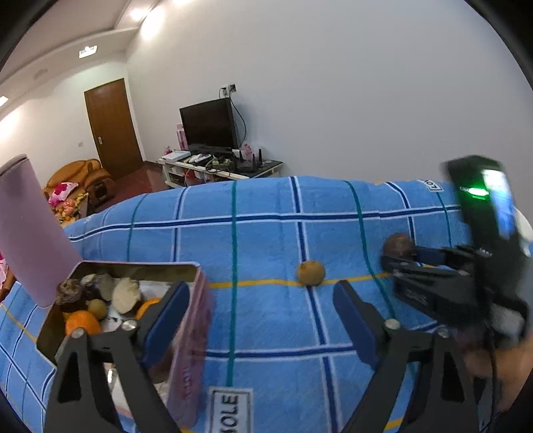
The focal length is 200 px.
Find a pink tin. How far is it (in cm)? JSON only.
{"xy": [190, 333], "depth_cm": 13.3}
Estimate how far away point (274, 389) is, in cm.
12.0
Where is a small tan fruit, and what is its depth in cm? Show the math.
Location: (311, 272)
Endpoints: (296, 275), (325, 271)
Apparent size = sqrt((325 - 296)**2 + (275 - 271)**2) = 29 px
Real size ~ 3.0 cm
Depth = focal length * real size / apparent size = 200 * 3.0 / 29 = 20.7 cm
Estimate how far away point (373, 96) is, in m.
0.81
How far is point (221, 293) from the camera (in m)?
0.21
